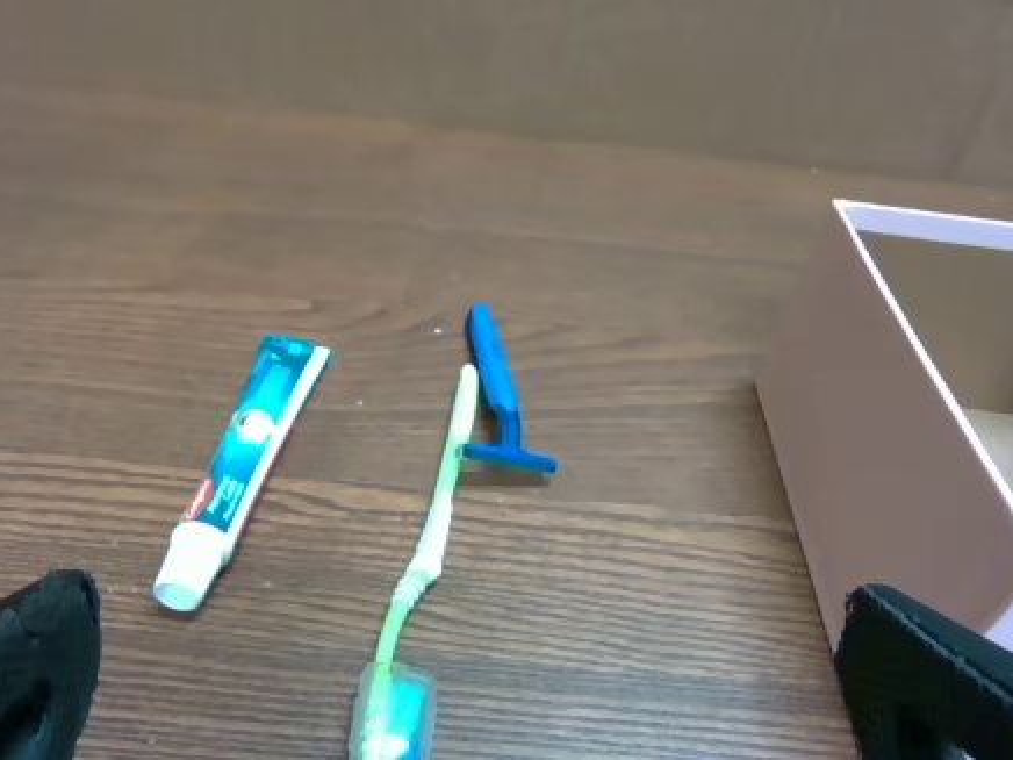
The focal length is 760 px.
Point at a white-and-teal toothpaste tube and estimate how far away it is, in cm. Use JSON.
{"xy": [291, 366], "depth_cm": 34.1}
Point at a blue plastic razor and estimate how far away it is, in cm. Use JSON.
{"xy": [503, 454], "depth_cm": 31.4}
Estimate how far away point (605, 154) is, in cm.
58.5
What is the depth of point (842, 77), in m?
0.561
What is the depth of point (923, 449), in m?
0.230
